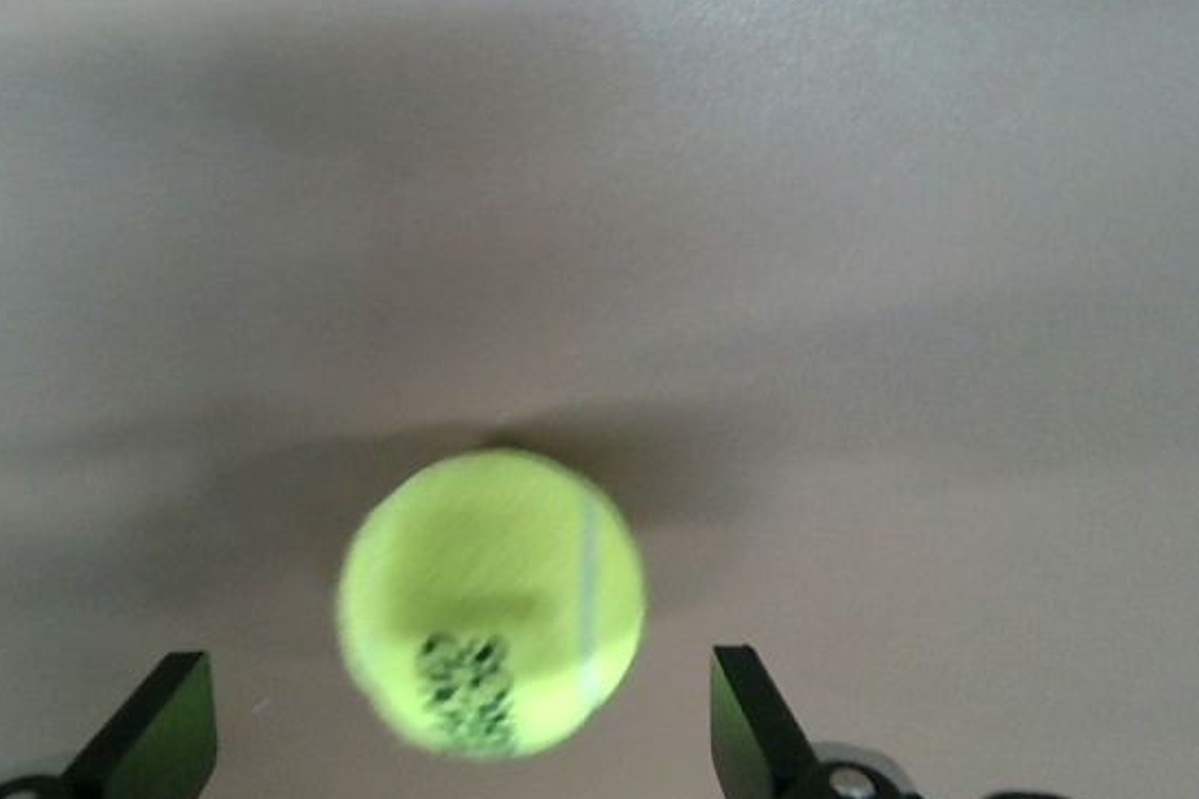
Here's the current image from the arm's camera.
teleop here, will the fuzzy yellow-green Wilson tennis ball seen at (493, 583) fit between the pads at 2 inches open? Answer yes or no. no
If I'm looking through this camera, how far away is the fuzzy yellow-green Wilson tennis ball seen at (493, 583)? That's 174 millimetres.
